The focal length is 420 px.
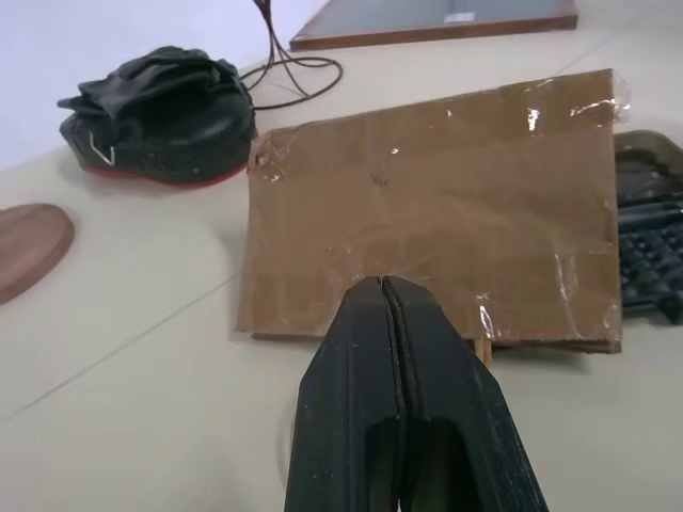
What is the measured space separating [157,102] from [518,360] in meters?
0.354

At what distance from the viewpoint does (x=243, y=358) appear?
9.50 inches

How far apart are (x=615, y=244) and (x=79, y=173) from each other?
513 mm

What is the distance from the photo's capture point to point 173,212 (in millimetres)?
377

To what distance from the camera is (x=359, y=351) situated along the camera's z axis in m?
0.066

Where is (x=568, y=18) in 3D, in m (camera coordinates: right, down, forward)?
(0.292, -0.307, 0.528)

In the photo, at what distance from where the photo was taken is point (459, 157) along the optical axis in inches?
8.67

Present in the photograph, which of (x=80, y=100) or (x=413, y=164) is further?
(x=80, y=100)

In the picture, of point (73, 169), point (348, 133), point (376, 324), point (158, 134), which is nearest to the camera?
point (376, 324)

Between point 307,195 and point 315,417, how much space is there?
0.672 ft

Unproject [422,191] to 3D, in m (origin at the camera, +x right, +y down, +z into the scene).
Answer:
(0.044, -0.036, 0.229)

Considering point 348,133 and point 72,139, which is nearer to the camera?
point 348,133

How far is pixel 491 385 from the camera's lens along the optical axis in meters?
0.064

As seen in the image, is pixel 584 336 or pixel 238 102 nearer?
pixel 584 336

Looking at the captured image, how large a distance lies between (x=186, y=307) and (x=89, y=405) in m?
0.079

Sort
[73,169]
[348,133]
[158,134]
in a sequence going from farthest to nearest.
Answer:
[73,169] > [158,134] > [348,133]

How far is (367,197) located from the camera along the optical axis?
0.789ft

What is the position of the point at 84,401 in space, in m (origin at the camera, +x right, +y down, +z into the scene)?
(-0.146, 0.083, 0.238)

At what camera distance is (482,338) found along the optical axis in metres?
0.204

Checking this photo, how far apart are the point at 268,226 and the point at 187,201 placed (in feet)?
0.530

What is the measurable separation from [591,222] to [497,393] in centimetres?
17.1

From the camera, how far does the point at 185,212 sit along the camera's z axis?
0.373 meters

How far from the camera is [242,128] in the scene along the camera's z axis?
0.395 meters
